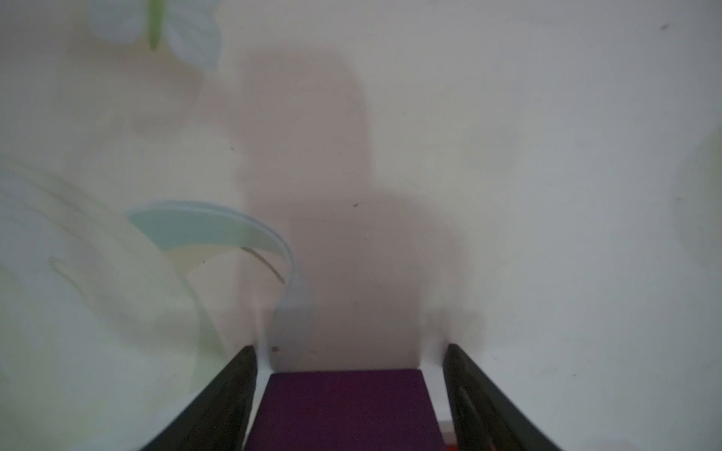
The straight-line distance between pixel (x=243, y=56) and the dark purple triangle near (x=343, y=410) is 4.3 inches.
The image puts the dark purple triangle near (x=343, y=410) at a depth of 3.2 inches.
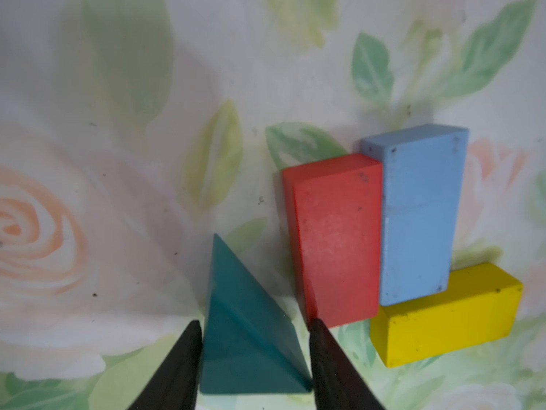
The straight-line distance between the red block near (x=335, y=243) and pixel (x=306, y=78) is 2.0 inches.
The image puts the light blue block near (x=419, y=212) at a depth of 3.4 inches.
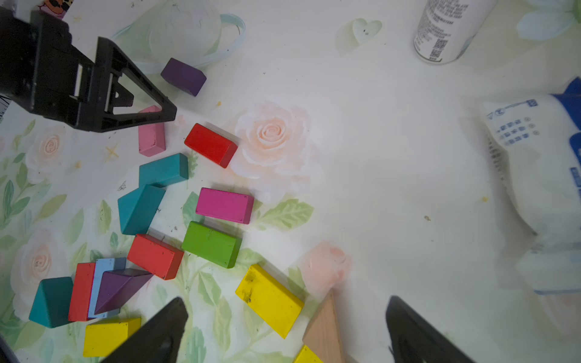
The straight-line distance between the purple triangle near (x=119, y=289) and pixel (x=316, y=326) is 8.2 inches.
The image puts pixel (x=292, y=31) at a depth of 10.3 inches.
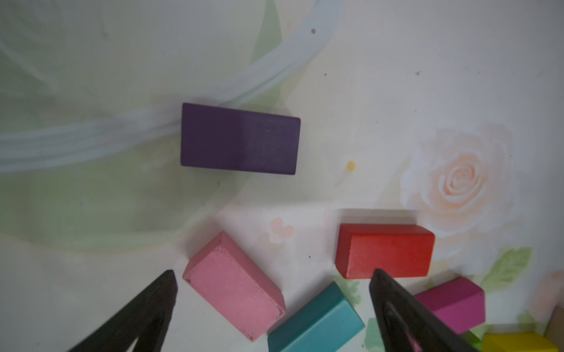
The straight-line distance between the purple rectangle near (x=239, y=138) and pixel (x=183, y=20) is 2.6 inches.
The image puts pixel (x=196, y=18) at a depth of 4.1 inches.
